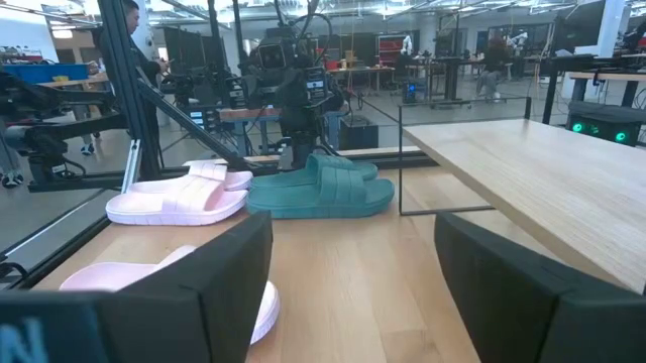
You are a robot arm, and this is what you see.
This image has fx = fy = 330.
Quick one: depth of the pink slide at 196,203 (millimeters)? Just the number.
539
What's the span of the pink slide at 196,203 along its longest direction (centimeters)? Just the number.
22.6
